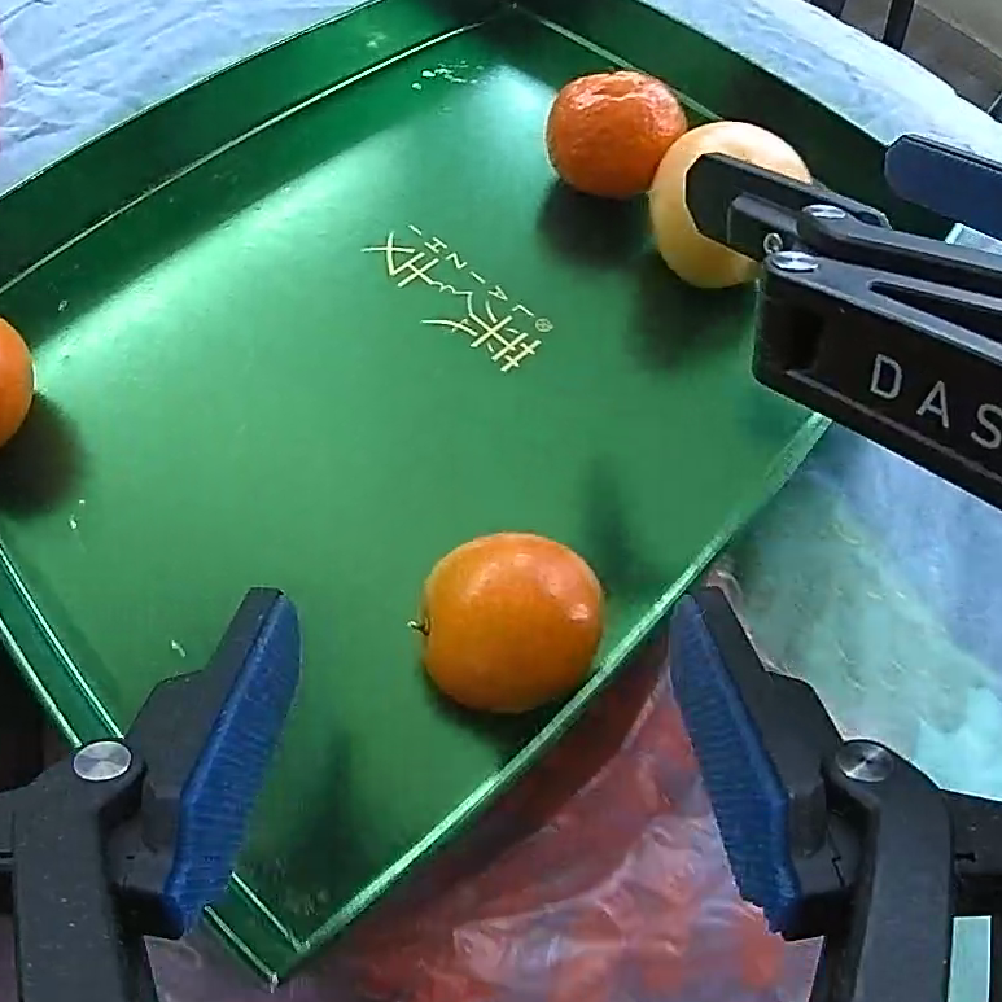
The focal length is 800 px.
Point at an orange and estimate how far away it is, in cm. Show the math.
Location: (512, 611)
Endpoints: (493, 712), (526, 534)
Size in the image = sqrt((526 - 493)^2 + (712 - 534)^2) = 181 px
Real size ≈ 3.7 cm
Depth = focal length * real size / size in the image = 800 * 3.7 / 181 = 16.4 cm
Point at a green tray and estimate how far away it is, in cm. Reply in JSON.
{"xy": [326, 324], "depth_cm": 22.7}
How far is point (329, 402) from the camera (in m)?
0.213
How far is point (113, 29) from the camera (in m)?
0.311
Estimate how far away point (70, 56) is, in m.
0.298
